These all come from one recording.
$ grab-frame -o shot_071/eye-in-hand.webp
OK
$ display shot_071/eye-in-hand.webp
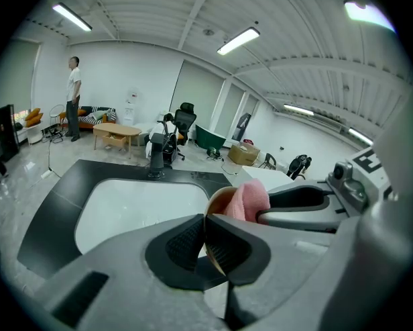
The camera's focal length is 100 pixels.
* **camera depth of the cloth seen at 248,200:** 0.12m
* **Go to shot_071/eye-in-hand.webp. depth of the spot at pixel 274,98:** 2.98m
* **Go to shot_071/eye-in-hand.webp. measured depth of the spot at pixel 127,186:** 0.33m
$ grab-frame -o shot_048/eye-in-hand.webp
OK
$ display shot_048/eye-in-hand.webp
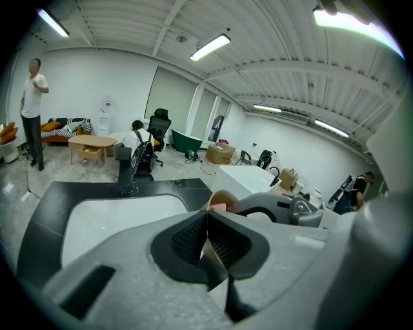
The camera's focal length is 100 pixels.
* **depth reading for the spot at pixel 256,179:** 1.45m
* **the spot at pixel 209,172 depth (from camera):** 2.51m
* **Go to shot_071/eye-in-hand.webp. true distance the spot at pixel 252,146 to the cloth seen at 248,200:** 3.54m
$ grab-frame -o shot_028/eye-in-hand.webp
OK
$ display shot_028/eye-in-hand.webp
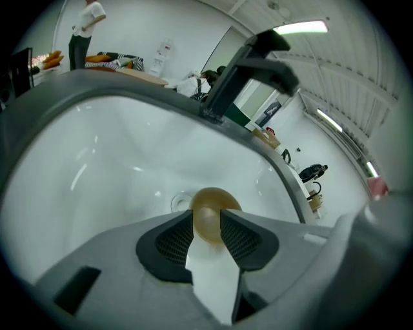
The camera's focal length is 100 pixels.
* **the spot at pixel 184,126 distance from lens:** 0.17m
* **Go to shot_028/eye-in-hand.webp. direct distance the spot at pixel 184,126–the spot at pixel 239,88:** 0.13m
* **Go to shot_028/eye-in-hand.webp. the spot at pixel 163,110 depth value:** 0.14m
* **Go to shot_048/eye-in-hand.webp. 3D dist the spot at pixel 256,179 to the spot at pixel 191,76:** 3.71m
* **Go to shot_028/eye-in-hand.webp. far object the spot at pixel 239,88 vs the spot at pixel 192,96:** the spot at pixel 192,96
